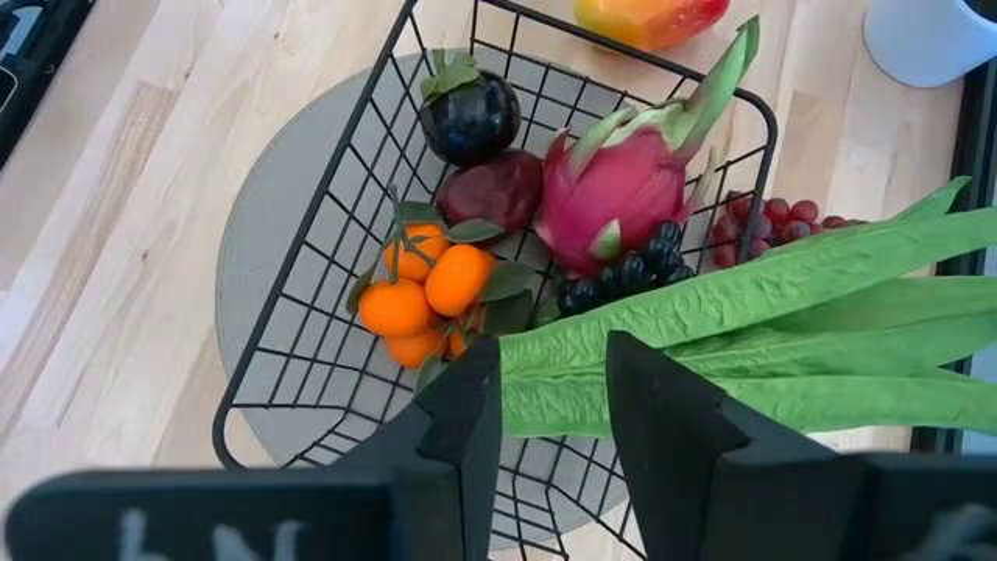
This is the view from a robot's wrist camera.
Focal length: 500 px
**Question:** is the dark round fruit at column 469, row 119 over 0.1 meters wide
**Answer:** no

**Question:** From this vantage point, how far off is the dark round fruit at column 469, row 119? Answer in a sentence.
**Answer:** From the lens, the dark round fruit at column 469, row 119 is about 30.7 centimeters away.

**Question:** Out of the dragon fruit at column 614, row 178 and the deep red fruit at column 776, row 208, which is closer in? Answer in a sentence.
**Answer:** Of the dragon fruit at column 614, row 178 and the deep red fruit at column 776, row 208, the shallower in depth is the dragon fruit.

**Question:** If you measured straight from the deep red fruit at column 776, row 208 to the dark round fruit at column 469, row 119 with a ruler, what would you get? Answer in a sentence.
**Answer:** distance from the deep red fruit at column 776, row 208 to the dark round fruit at column 469, row 119 is roughly 23.9 centimeters

